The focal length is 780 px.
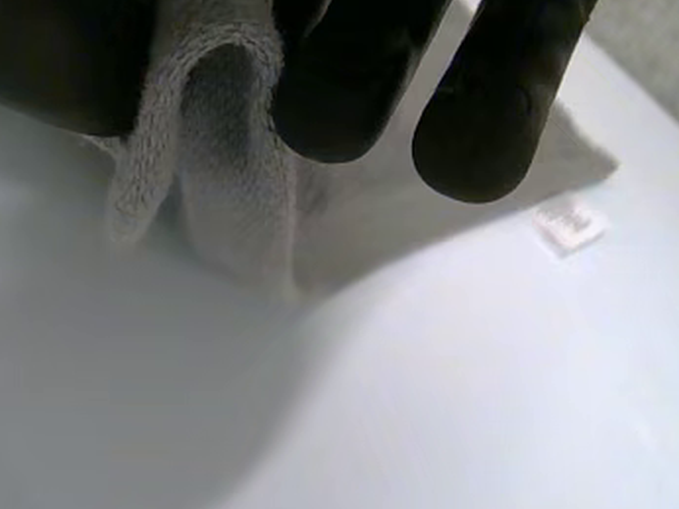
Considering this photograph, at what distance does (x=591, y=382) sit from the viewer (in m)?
0.26

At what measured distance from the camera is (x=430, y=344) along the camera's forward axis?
8.55 inches

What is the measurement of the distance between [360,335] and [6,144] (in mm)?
97

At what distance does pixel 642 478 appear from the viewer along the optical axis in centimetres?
24.5

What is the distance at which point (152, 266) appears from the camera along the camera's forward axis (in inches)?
6.57

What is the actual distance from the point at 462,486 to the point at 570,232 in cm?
15.7

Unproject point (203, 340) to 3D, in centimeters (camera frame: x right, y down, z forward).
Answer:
(-2.9, 1.8, 16.5)

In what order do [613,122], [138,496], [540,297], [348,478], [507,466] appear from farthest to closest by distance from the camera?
[613,122] > [540,297] > [507,466] > [348,478] > [138,496]

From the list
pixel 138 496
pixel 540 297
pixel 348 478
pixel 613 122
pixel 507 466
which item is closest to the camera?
pixel 138 496

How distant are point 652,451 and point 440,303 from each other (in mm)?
86

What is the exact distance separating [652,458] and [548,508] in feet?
0.20

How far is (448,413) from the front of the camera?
0.674ft

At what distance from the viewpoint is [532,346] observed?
25.2 cm

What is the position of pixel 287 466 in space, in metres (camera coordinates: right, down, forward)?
(-0.011, 0.043, 0.161)

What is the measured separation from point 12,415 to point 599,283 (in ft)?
0.78

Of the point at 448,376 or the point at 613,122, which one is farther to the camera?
the point at 613,122

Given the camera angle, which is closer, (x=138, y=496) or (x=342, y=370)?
(x=138, y=496)

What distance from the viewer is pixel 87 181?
170mm

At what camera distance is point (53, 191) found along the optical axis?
0.16 meters

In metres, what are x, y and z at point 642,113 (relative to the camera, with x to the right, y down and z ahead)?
(0.195, -0.093, 0.529)

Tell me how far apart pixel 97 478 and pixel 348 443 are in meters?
0.06

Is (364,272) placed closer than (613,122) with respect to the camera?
Yes

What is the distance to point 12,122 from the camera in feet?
0.54
